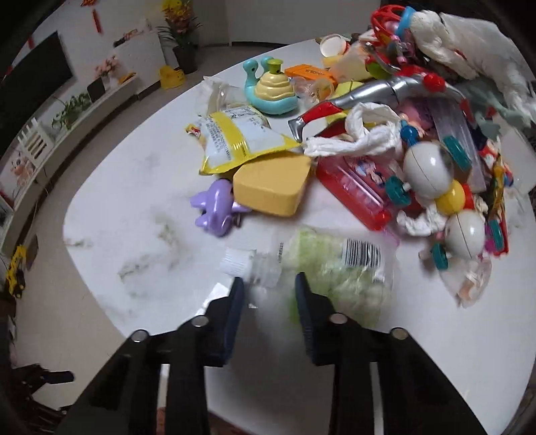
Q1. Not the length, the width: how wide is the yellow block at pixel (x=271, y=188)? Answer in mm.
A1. 48 mm.

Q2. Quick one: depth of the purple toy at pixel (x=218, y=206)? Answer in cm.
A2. 13.5 cm.

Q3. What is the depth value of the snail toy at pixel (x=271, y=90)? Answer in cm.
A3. 17.7 cm.

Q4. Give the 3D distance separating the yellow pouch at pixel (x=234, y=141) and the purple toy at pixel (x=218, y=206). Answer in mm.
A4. 50 mm.

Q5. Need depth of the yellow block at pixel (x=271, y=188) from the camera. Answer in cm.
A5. 12.6 cm.

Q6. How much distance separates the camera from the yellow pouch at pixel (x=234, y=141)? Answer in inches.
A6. 5.4 in.

